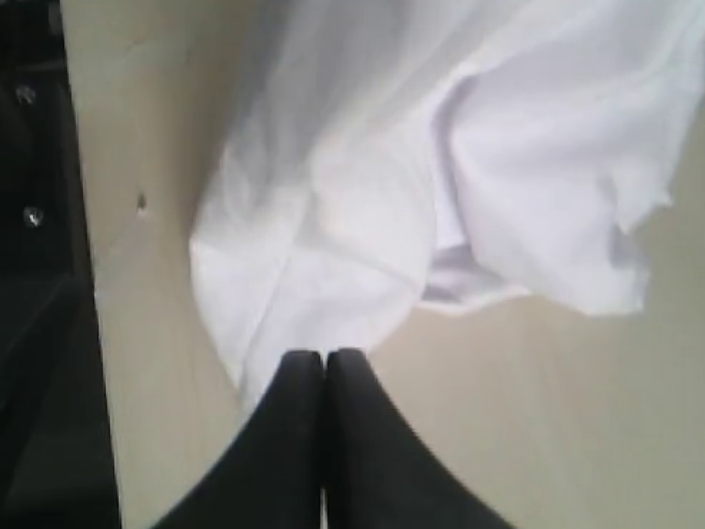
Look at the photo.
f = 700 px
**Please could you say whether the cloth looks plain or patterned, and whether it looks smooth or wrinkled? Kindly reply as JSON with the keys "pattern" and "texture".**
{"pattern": "plain", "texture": "wrinkled"}

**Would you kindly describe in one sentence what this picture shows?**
A crumpled piece of white fabric lies on a pale, flat surface, with dark gripper fingers reaching in from the bottom and some black hardware along the left edge.

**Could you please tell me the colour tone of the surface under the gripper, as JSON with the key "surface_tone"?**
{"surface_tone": "pale beige"}

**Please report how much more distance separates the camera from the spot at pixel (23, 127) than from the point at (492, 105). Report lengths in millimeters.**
51

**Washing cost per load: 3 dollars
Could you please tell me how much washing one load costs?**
3 dollars

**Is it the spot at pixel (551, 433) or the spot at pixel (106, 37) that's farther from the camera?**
spot at pixel (106, 37)

